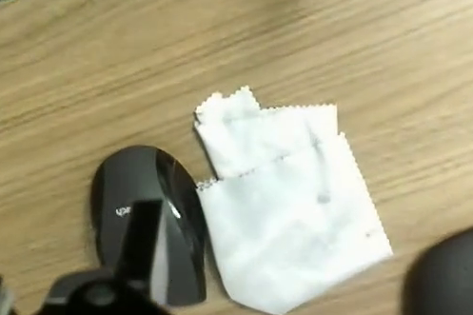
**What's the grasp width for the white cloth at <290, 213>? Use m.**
0.106

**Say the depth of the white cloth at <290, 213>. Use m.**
0.446

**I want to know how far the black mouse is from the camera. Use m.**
0.424

